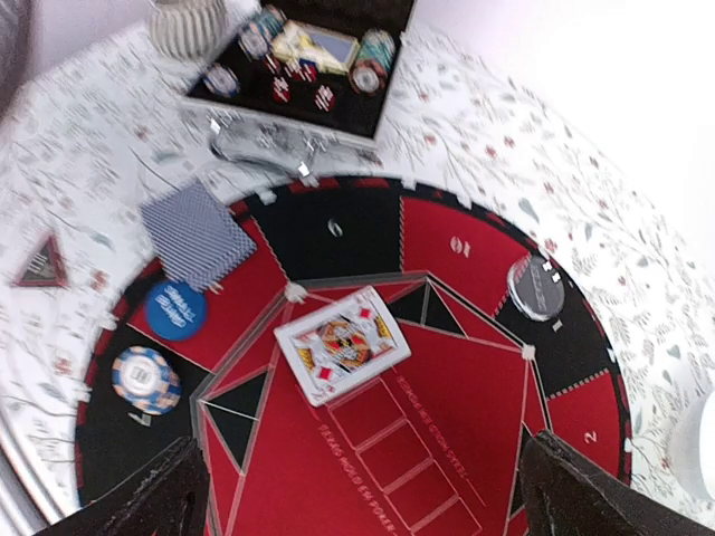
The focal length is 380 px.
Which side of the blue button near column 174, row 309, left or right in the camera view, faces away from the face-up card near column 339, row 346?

Left

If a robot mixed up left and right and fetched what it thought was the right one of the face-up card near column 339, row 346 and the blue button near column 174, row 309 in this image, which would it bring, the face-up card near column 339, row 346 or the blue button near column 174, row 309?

The blue button

